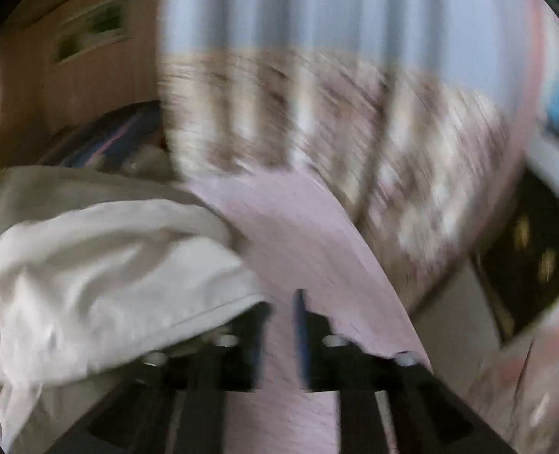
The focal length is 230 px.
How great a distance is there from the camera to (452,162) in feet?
1.34

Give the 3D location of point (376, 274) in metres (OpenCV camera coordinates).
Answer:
(0.118, 0.057, 0.264)

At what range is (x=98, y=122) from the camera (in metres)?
1.77

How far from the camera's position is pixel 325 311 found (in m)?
0.23

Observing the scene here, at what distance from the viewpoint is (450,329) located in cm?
55.2

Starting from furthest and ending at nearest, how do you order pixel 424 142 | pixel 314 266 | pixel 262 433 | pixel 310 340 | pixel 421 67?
pixel 424 142 > pixel 421 67 > pixel 314 266 > pixel 262 433 > pixel 310 340

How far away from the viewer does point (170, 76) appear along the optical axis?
1.181 ft

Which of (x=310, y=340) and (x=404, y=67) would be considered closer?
(x=310, y=340)

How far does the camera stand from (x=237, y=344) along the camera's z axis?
7.4cm

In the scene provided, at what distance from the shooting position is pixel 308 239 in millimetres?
307

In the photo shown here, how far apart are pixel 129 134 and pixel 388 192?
1635 millimetres

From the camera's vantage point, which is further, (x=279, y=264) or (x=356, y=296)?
(x=279, y=264)

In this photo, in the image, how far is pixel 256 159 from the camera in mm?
465

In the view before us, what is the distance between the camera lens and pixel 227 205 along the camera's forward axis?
355 mm

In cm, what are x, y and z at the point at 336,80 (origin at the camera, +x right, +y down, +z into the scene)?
(10.9, -28.6, 38.0)

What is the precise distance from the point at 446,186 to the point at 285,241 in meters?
0.43

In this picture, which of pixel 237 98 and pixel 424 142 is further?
pixel 424 142

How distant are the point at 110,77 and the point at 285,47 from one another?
3.09m

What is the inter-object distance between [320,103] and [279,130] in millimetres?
102

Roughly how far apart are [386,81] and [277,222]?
34.9 cm

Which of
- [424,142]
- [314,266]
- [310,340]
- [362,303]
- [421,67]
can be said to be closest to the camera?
[310,340]

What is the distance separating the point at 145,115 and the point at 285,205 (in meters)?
2.06

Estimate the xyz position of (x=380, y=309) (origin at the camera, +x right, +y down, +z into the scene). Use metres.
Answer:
(0.109, 0.089, 0.225)
